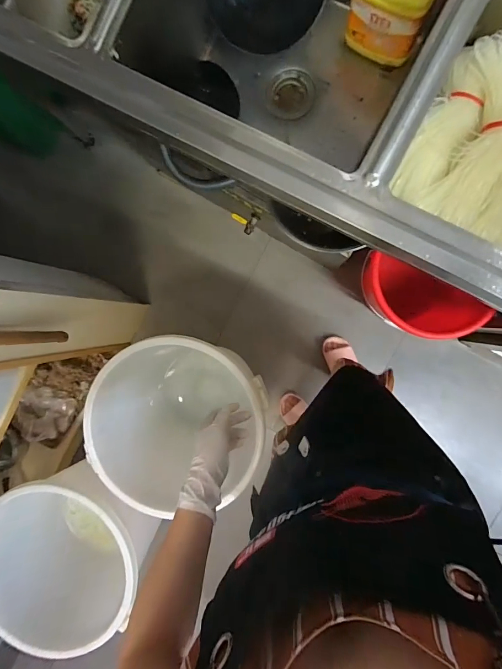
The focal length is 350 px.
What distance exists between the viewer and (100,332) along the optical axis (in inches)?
43.09

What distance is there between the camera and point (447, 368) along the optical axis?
126.3 cm

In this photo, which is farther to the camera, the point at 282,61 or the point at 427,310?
the point at 427,310

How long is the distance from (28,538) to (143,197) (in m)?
1.206

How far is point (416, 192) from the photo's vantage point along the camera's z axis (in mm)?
751

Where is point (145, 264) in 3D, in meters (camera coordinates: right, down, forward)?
(-0.410, -0.275, 1.380)

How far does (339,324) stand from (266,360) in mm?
309

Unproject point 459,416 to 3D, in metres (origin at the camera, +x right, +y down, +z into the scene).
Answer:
(0.761, 0.299, 1.289)

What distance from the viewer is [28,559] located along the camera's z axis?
1.105 meters

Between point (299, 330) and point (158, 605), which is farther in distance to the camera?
point (299, 330)

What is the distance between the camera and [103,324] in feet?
3.621

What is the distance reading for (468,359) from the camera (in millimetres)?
1235

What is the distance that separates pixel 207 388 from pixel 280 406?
0.935 feet

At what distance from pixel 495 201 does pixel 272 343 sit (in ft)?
2.748

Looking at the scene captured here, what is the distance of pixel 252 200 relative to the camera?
1.046m

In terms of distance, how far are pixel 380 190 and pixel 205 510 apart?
1.746 feet

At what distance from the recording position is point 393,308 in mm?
991

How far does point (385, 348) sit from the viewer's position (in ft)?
4.200

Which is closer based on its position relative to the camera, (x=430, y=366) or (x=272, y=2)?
(x=272, y=2)

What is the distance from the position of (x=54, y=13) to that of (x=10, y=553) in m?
1.444

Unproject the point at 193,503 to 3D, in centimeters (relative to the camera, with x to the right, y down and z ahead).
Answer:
(-7.6, 22.6, 47.1)

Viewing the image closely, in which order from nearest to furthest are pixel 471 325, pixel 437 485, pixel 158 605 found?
pixel 158 605
pixel 437 485
pixel 471 325

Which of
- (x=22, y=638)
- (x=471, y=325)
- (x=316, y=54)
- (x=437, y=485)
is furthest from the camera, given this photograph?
(x=22, y=638)
